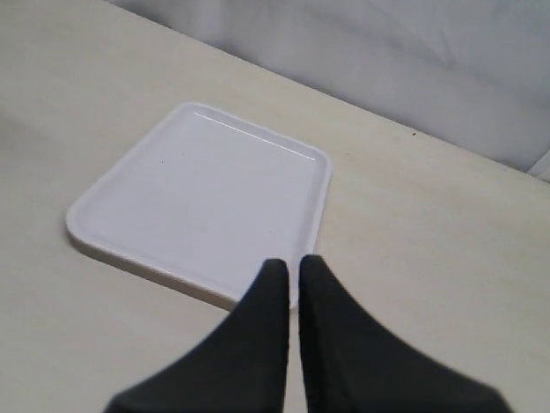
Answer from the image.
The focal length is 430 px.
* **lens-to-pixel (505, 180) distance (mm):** 683
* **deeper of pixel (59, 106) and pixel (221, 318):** pixel (59, 106)
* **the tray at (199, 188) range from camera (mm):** 428
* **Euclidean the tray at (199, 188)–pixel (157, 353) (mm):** 177
